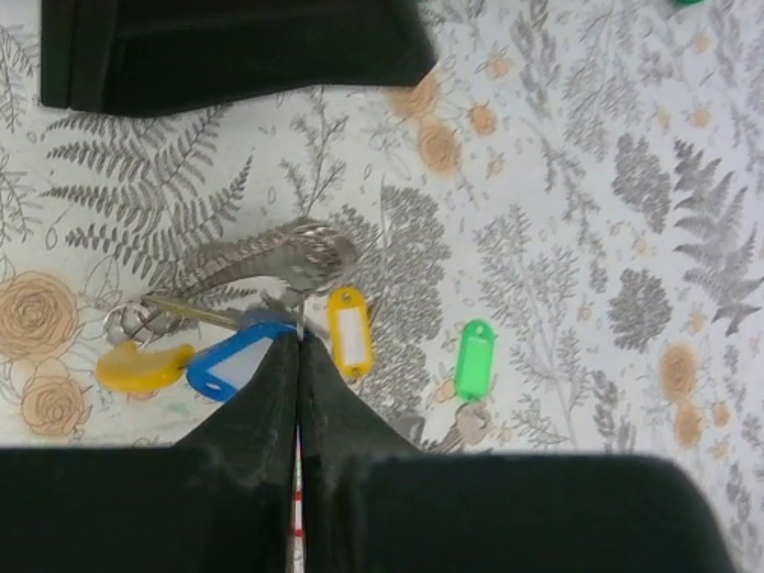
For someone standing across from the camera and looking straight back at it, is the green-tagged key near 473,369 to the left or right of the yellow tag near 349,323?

Left

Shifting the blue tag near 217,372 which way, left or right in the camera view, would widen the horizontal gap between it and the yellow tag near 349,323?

Left

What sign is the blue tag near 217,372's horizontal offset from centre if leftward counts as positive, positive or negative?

Positive

